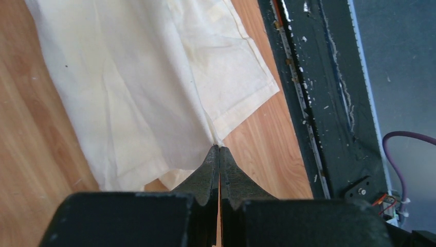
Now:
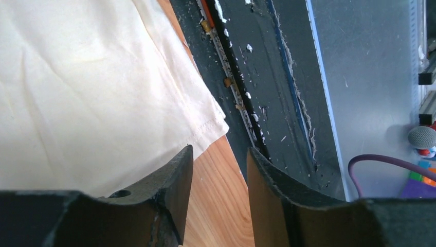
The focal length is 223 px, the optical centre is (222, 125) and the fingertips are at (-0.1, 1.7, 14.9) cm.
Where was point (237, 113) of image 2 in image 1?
[292, 84]
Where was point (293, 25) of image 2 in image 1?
[339, 27]
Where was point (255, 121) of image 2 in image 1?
[305, 88]
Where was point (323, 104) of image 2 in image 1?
[363, 89]
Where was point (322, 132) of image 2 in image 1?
[362, 111]
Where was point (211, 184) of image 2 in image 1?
[270, 121]
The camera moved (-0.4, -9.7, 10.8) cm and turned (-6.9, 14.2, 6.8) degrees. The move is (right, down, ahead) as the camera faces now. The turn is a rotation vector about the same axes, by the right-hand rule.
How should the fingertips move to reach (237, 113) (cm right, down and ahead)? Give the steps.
Match in image 1: (292, 84)
Lens distortion: small
With the camera's turn undone = (292, 84) rotated by (6.9, -14.2, -6.8) degrees = (229, 53)
Shift in y = 53 - 113 = -60 px
Pixels from centre = 53 - 125 = -72 px
Depth = (focal length * move down - pixels from centre * move ahead) / shift = (223 * (-9.7) - (-72) * 10.8) / (-60) = (-2163.1 - (-777.6)) / (-60) = -1385.5 / (-60) = 23.1 cm
Right of the camera = (x - centre x) * depth / focal length = (237 - 222) * 23.1 / 223 = 1.6 cm
Down from the camera = (y - centre y) * depth / focal length = (113 - 125) * 23.1 / 223 = -1.2 cm
From the fingertips = (right, down, depth) - fingertips = (1.6, -1.2, 23.1) - (-0.1, 1.7, 14.9) = (1.7, -2.9, 8.2) cm
Would the fingertips close on that exact spot? no
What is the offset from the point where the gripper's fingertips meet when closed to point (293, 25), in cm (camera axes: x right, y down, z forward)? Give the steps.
Match in image 1: (339, 27)
Lens distortion: small
With the camera's turn undone = (339, 27) rotated by (6.9, -14.2, -6.8) degrees = (267, -7)
Shift in y = -7 - 25 = -32 px
Pixels from centre = -7 - 125 = -132 px
Depth = (focal length * move down - pixels from centre * move ahead) / shift = (223 * (-9.7) - (-132) * 10.8) / (-32) = (-2163.1 - (-1425.6)) / (-32) = -737.5 / (-32) = 23.0 cm
Right of the camera = (x - centre x) * depth / focal length = (293 - 222) * 23.0 / 223 = 7.3 cm
Down from the camera = (y - centre y) * depth / focal length = (25 - 125) * 23.0 / 223 = -10.3 cm
From the fingertips = (right, down, depth) - fingertips = (7.3, -10.3, 23.0) - (-0.1, 1.7, 14.9) = (7.4, -12.0, 8.1) cm
Would the fingertips close on that exact spot? no
